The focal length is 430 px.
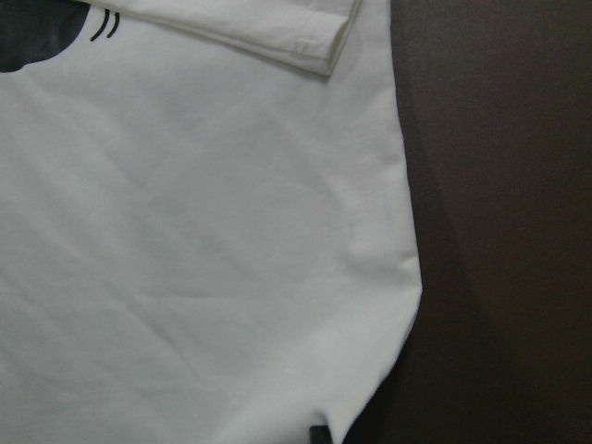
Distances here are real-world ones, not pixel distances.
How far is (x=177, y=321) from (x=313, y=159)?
11.1 cm

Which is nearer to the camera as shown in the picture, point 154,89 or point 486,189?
point 486,189

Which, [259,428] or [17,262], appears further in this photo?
[17,262]

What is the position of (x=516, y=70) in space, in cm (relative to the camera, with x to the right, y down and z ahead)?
(10.4, -7.1, 20.3)

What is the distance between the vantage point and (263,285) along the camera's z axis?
0.716 feet

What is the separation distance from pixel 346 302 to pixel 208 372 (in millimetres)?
80

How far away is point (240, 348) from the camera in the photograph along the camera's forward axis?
219mm

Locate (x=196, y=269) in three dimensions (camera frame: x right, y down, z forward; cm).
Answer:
(-5.3, 2.6, 22.5)

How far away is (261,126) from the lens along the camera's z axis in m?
0.22

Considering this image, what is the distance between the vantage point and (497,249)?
0.20 metres

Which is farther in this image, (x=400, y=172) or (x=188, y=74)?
(x=188, y=74)

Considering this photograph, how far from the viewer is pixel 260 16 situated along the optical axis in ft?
0.74

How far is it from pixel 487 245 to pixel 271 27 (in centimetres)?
15.5

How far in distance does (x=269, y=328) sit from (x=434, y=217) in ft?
0.32

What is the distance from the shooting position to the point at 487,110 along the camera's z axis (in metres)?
0.20

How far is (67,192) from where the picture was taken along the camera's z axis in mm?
240

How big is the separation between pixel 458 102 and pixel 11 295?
0.26m

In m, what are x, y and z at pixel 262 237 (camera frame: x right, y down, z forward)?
(-0.018, 0.009, 0.220)

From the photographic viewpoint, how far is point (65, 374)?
23.3 centimetres

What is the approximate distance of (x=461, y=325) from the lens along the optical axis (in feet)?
0.66
